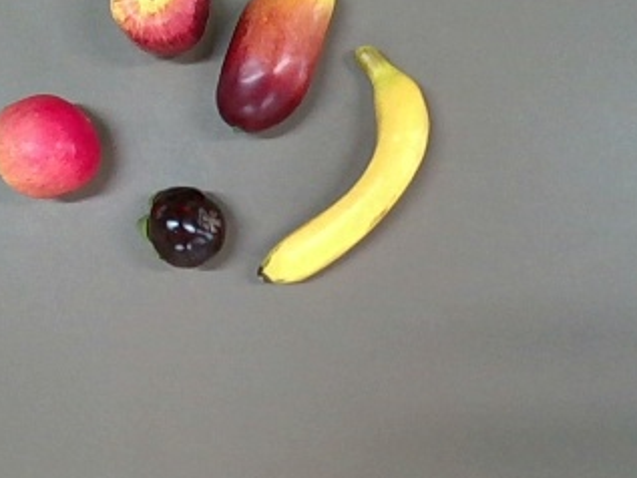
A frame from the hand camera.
[request] Compute the depth of point x=63, y=416 in camera coordinates. In inches, please.
[reply] Approximately 24.8 inches
[request] How far does the camera sit from point x=439, y=231 (inches)?
[reply] Approximately 24.6 inches
[request] How far away does point x=487, y=308 sit from the point where this was shot (inches)?
[reply] Approximately 24.6 inches
[request] What's the depth of point x=292, y=143 in this frame (inches)?
[reply] Approximately 24.6 inches
[request] Point x=396, y=7 is how far from the camera (inches)?
[reply] Approximately 24.5 inches
[request] distance camera point x=378, y=468
In inches, please.
[reply] Approximately 24.7 inches
[request] I want to know how far point x=449, y=296 is from the camera. In inches, please.
[reply] Approximately 24.6 inches
